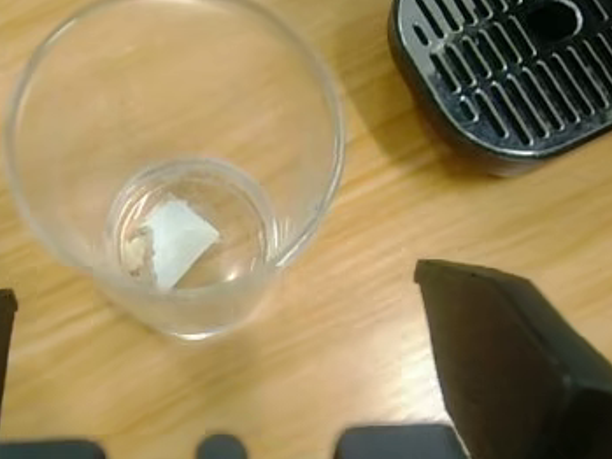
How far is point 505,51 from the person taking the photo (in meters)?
0.203

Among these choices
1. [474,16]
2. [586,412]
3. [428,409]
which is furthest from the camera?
[474,16]

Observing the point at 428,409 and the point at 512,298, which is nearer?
the point at 512,298

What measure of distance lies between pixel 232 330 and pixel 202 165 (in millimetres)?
62

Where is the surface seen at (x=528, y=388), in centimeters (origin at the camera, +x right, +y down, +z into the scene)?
(3.4, 2.4, 8.3)

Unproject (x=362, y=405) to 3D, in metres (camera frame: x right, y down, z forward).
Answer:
(0.020, 0.061, 0.181)

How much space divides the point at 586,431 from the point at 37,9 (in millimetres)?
227

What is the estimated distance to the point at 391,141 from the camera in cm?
21.4

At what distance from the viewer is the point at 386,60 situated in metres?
0.224

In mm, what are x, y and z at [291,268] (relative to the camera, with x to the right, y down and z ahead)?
(-5, 14, 192)

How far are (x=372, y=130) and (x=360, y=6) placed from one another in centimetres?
5.2

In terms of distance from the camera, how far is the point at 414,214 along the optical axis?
20.6 cm

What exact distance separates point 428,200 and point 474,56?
0.048m

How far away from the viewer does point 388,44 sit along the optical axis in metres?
0.226

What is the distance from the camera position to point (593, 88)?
20.2 centimetres

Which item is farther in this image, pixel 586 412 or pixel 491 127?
pixel 491 127

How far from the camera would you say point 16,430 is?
0.158 metres

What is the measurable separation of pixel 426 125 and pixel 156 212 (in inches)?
4.23

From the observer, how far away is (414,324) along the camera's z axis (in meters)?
0.193

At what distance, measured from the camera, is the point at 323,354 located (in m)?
0.184

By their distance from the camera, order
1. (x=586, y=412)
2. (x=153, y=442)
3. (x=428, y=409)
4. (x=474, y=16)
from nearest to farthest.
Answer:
(x=586, y=412) → (x=153, y=442) → (x=428, y=409) → (x=474, y=16)

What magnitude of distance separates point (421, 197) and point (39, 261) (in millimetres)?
143
